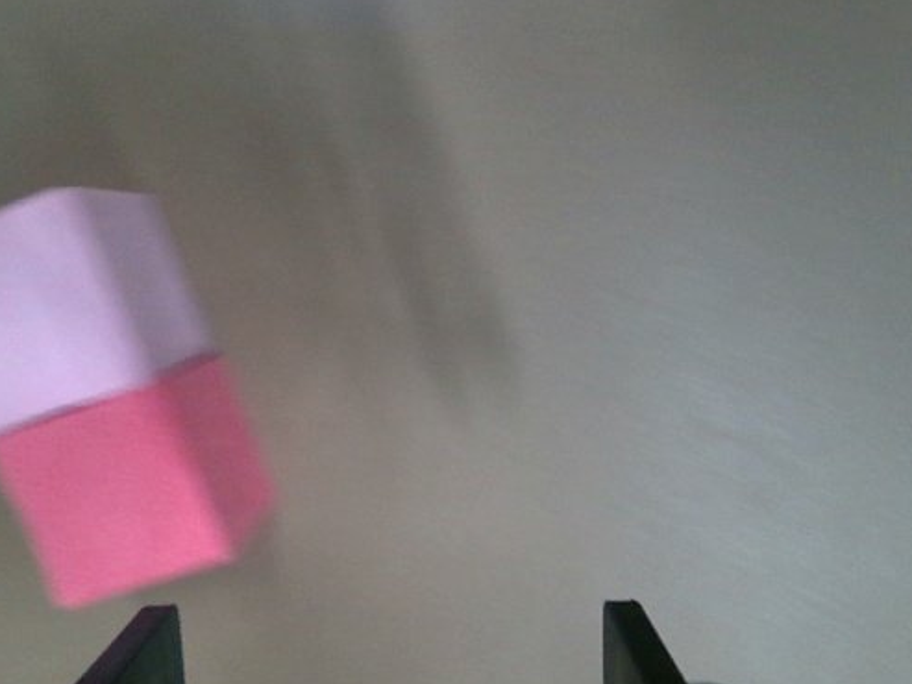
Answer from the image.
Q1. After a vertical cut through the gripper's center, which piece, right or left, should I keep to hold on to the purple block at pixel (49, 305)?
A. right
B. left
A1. B. left

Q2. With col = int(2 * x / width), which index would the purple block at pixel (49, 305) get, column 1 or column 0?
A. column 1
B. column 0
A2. B. column 0

